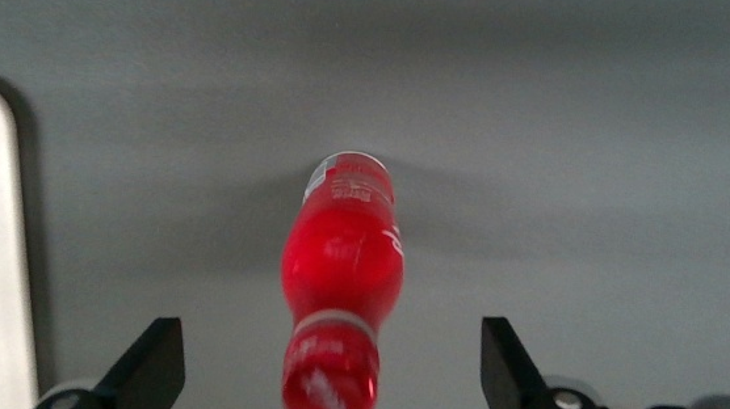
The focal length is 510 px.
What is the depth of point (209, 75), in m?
0.299
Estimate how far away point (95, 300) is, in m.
0.333
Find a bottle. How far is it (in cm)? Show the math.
Position in the image: (342, 257)
Opposite edges: (284, 292), (398, 292)
Span in pixels = 398 - 284 = 114 px
Physical span: about 4.1 cm
Depth = focal length * physical span / span in pixels = 510 * 4.1 / 114 = 18.3 cm
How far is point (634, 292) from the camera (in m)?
0.328
